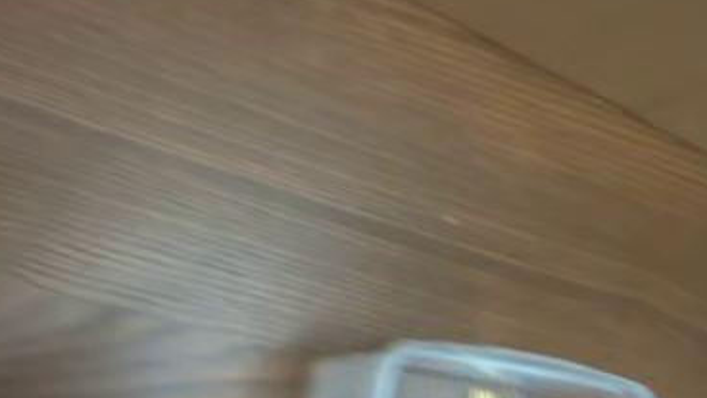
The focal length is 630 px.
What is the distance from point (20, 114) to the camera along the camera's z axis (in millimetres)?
317

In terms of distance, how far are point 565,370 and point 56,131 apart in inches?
11.82

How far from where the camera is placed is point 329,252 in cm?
38.3

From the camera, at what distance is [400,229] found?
1.344 ft

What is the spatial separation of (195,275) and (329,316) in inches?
3.34

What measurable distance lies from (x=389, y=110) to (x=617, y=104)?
0.22 m

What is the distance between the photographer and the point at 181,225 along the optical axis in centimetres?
34.5

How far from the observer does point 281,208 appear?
374 mm

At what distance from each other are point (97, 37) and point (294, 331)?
0.20 metres

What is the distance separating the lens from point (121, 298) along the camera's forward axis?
0.32 metres

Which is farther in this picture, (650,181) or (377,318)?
(650,181)

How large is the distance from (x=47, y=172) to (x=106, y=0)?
0.336 feet

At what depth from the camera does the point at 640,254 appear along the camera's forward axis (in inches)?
20.12

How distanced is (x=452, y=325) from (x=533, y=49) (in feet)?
0.71

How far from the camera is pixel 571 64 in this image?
1.576 feet

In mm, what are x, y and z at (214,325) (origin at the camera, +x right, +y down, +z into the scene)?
(-77, 70, 342)

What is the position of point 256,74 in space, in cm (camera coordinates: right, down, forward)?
(-5.9, -7.5, 38.2)

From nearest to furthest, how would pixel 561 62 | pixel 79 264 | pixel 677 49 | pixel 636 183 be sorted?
pixel 79 264 < pixel 677 49 < pixel 561 62 < pixel 636 183

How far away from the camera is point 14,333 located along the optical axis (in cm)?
29.8

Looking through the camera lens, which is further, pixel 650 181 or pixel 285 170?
pixel 650 181

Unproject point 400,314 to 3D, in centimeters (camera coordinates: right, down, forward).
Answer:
(3.0, 7.4, 39.8)

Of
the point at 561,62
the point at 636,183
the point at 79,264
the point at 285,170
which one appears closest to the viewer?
the point at 79,264

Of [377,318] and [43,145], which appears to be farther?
[377,318]
